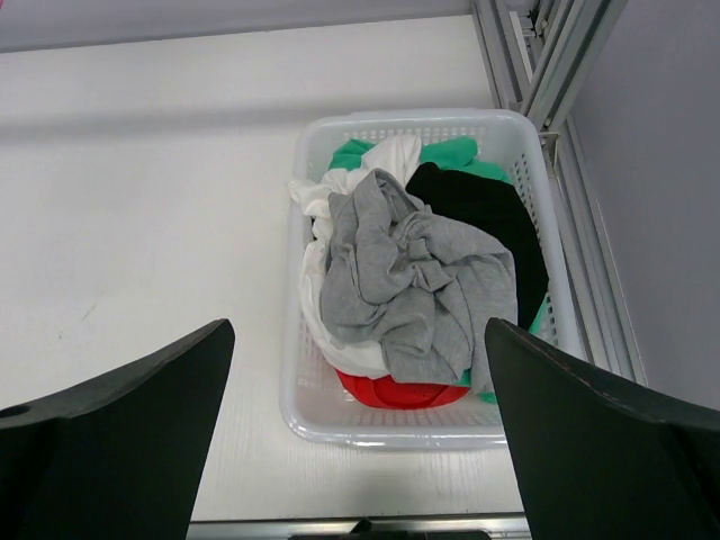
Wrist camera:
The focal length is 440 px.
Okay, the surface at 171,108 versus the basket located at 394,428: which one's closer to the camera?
The basket located at 394,428 is nearer.
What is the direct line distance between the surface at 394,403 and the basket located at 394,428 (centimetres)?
That's roughly 6.7 centimetres.
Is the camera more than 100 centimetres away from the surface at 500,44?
no
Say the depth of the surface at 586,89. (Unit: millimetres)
Approximately 567 millimetres.
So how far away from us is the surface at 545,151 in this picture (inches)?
It's 20.7 inches away.
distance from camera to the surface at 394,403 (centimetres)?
That's 43.6 centimetres.
